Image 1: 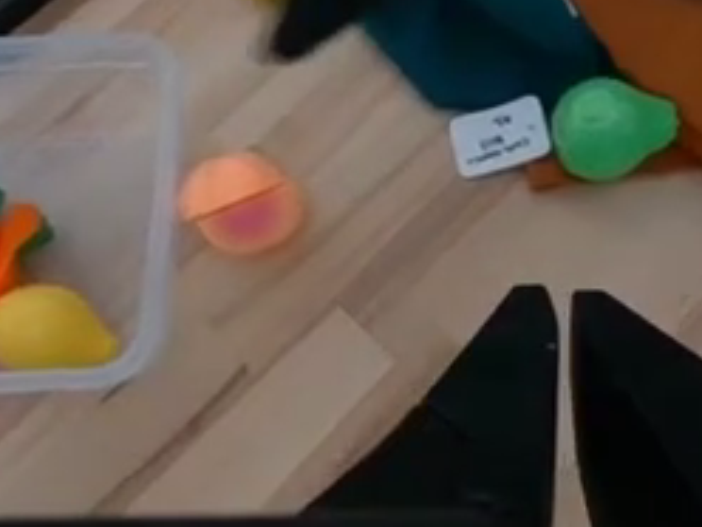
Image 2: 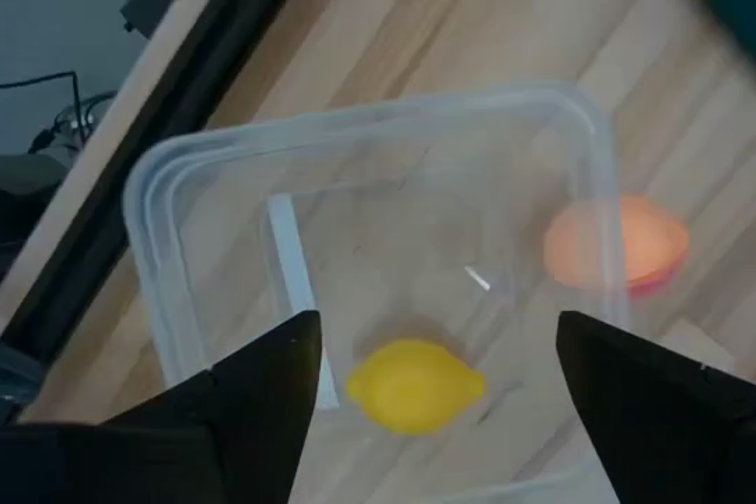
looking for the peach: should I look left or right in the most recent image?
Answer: Right
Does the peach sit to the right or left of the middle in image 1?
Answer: Left
